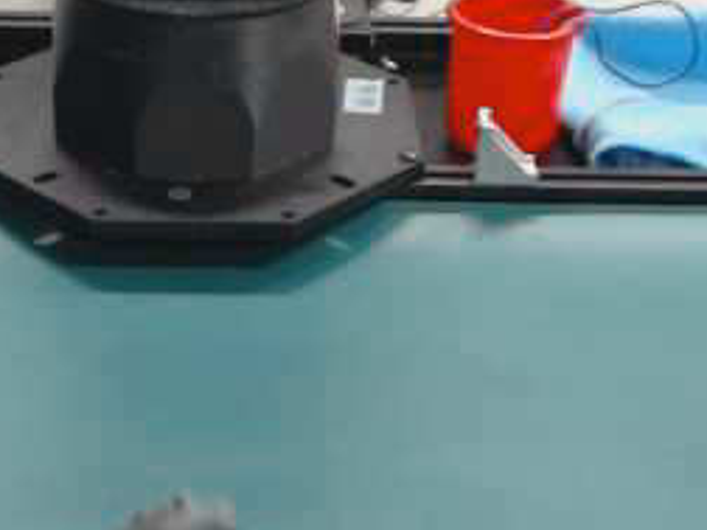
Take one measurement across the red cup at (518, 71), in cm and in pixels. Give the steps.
Actual size ≈ 5.7 cm
Edge pixels: (451, 66), (565, 75)
Size in pixels = √((565 − 451)² + (75 − 66)²) = 114 px
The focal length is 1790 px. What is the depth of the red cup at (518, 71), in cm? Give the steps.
Distance = focal length × actual size ÷ size in pixels = 1790 × 5.7 ÷ 114 = 89.5 cm
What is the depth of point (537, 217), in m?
0.88
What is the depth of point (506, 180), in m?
0.88
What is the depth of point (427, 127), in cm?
94.7
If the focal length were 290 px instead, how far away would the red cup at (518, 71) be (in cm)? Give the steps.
Distance = focal length × actual size ÷ size in pixels = 290 × 5.7 ÷ 114 = 14.5 cm
